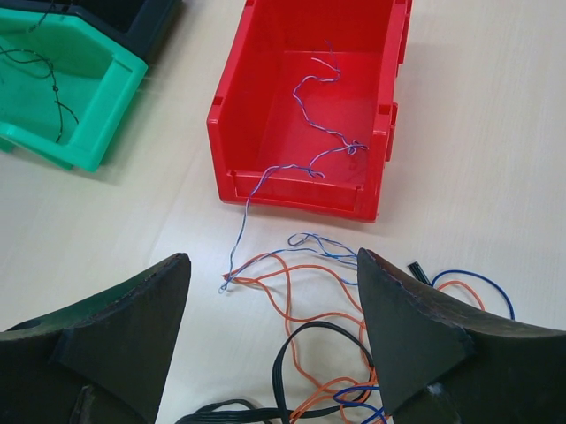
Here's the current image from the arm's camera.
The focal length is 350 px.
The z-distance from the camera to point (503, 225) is 9.8 inches.
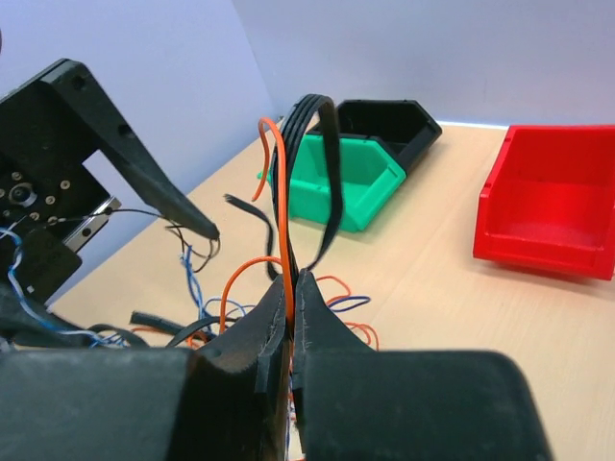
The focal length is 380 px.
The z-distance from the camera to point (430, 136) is 22.9 inches.
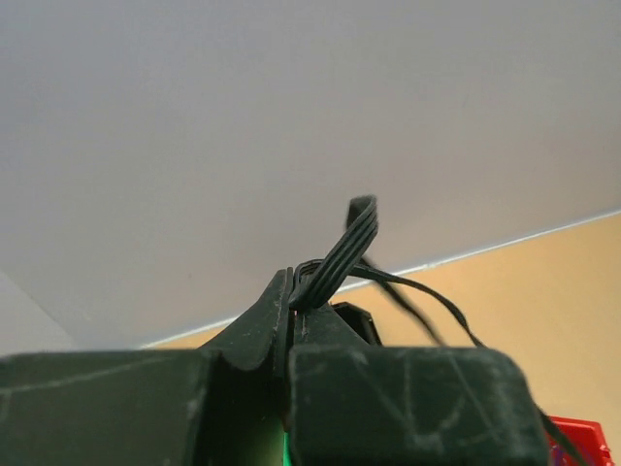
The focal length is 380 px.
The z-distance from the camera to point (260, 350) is 2.9 inches.
